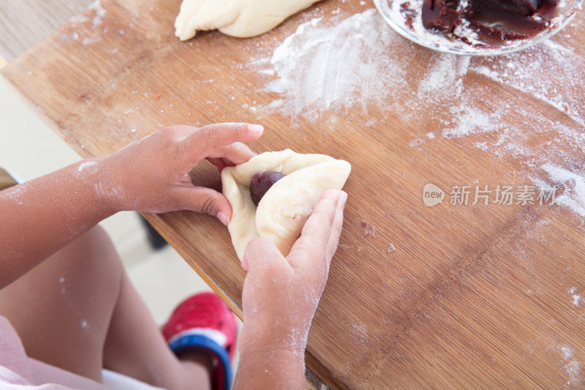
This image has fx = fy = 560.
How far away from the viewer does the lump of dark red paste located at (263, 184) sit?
16.2 in

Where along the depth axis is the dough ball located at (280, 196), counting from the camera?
15.6 in

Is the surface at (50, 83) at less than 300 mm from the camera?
No

